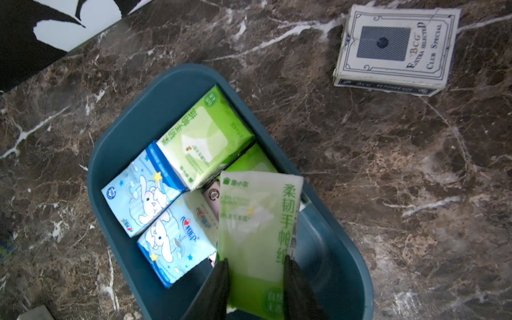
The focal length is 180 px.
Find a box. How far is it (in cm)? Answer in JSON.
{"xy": [397, 43], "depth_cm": 16.2}
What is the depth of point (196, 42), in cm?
23.0
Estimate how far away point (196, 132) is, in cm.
15.0
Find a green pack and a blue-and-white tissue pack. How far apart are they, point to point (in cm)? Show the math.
Green pack: at (208, 137), depth ≈ 14.7 cm
Blue-and-white tissue pack: at (139, 194), depth ≈ 16.2 cm
Difference in the image plane ≈ 8.1 cm
Depth difference = 16.2 - 14.7 = 1.5 cm
Distance = sqrt(difference in the image plane^2 + depth difference^2) = sqrt(8.1^2 + 1.5^2) = 8.2 cm
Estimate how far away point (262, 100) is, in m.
0.206
